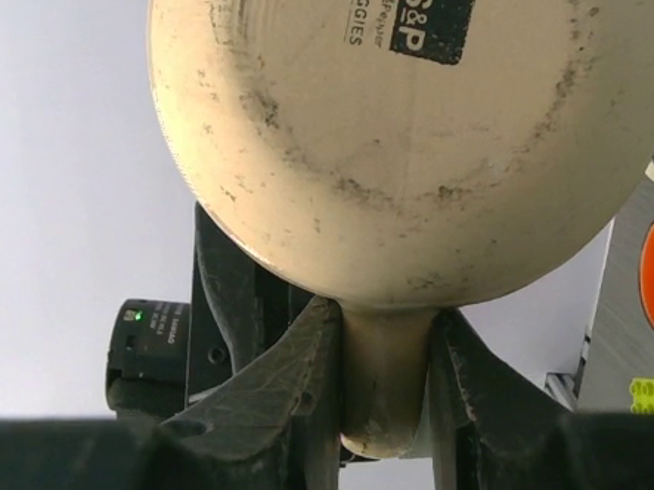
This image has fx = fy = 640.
What's farther from the viewpoint: point [324, 73] or point [11, 260]? -> Seen from the camera, of point [324, 73] and point [11, 260] the further one is point [11, 260].
So how far away from us is point [204, 42] in this picture? I need it in cm. -> The distance from the camera to point [204, 42] is 9.0cm.
What distance is point [250, 71] from the camera at? I need it in cm. -> Point [250, 71] lies at roughly 8.9cm from the camera.
What depth would a depth sensor at the camera report for point [358, 304]? I need it in cm. -> Point [358, 304] sits 10.9cm from the camera.
How far from the camera would you say point [59, 241] is? I need it in cm. -> Looking through the camera, point [59, 241] is about 74.1cm away.
depth of point [380, 15]
I need it in cm. -> Measured from the camera, point [380, 15] is 8.6cm away.
